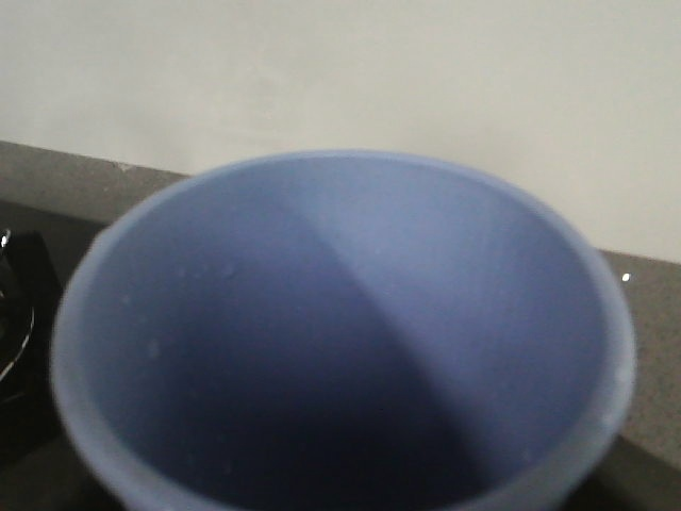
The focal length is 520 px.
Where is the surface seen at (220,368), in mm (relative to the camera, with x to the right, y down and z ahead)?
(-26, 27, 112)

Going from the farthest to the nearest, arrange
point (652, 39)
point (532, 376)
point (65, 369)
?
point (652, 39) → point (532, 376) → point (65, 369)

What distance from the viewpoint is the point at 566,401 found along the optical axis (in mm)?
78

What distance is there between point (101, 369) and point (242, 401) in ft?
0.161

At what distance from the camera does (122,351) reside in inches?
3.24

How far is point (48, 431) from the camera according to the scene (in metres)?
0.252

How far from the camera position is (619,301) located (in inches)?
2.92

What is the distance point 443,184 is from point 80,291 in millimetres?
67

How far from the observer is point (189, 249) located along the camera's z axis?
0.324 ft

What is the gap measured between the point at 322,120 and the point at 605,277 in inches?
14.45

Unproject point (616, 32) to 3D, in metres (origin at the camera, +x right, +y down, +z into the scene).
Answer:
(0.170, -0.133, 0.329)

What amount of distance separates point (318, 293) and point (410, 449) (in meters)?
0.047

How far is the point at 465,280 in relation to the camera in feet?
0.352

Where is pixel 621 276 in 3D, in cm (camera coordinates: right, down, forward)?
(18.7, 2.1, 35.3)

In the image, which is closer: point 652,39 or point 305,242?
point 305,242

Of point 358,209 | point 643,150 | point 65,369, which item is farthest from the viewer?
point 643,150

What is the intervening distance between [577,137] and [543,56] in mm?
63

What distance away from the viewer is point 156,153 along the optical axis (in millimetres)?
495

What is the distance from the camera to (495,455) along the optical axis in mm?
100

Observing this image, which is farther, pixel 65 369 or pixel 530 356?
pixel 530 356

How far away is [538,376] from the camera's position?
8.8 centimetres

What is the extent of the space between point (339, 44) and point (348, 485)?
32.7 cm
